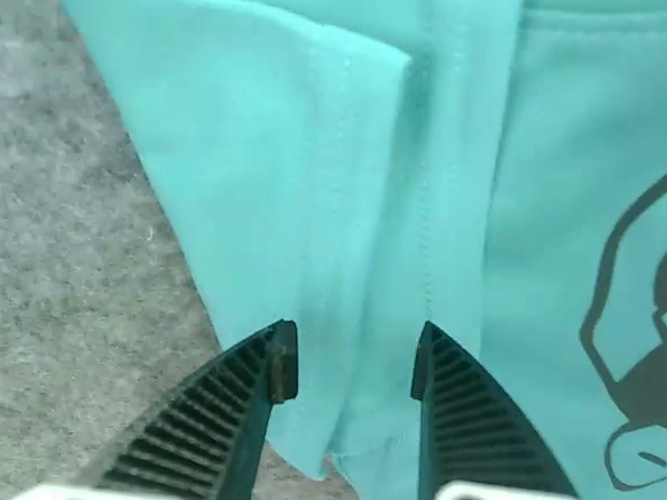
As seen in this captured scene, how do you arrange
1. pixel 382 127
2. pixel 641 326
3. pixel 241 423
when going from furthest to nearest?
pixel 641 326
pixel 382 127
pixel 241 423

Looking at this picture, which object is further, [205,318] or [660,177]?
[205,318]

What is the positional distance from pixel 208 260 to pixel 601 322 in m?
0.11

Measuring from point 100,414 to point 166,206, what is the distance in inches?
3.41

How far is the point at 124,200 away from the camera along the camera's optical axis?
13.8 cm

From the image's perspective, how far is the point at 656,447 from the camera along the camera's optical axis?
15.9 centimetres

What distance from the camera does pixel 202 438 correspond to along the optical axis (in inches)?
3.52

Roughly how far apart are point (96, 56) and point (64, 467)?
147 mm

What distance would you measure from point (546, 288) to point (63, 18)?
0.437 feet

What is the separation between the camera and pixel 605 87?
0.11 m

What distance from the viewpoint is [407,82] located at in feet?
0.37

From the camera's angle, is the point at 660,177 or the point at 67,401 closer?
the point at 660,177

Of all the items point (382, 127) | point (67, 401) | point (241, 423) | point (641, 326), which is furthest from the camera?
point (67, 401)

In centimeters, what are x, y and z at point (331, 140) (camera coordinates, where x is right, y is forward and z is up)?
(0.0, 11.8, 2.5)

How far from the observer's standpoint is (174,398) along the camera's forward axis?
0.10 m

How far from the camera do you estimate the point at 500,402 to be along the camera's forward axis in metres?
0.10

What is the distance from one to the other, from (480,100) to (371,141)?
0.082 ft

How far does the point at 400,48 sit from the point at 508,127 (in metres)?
0.03

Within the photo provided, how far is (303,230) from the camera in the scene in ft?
0.42

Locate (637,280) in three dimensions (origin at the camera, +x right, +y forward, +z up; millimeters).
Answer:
(80, 137, -8)

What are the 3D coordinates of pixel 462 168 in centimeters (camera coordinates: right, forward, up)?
(3.0, 12.0, 1.9)

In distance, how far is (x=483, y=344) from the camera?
142mm

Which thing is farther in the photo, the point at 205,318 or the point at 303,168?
the point at 205,318
